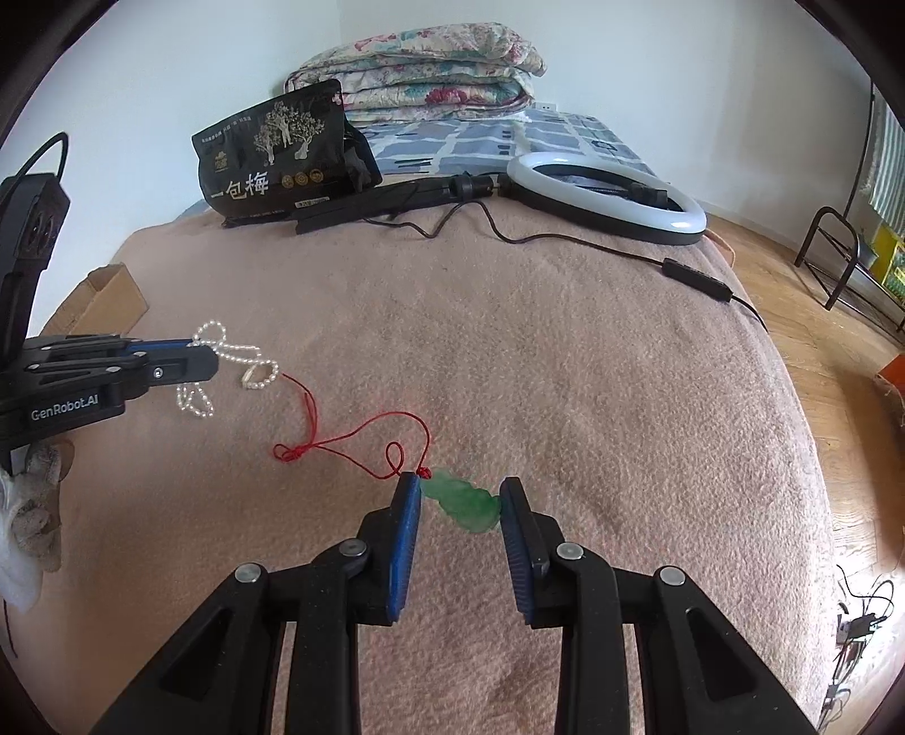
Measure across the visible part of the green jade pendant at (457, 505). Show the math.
Actual span ≈ 1.5 cm
Opposite edges: (451, 519), (468, 481)
Span in the image = √((468 - 451)² + (519 - 481)²) = 42 px
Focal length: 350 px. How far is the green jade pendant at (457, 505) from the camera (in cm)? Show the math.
Depth = focal length × actual span / span in the image = 350 × 1.5 / 42 = 12.5 cm
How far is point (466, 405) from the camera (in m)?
0.17
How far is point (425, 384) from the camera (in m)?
0.18
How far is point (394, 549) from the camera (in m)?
0.08
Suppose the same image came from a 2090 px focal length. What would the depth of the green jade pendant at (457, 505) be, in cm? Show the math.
Depth = focal length × actual span / span in the image = 2090 × 1.5 / 42 = 74.6 cm
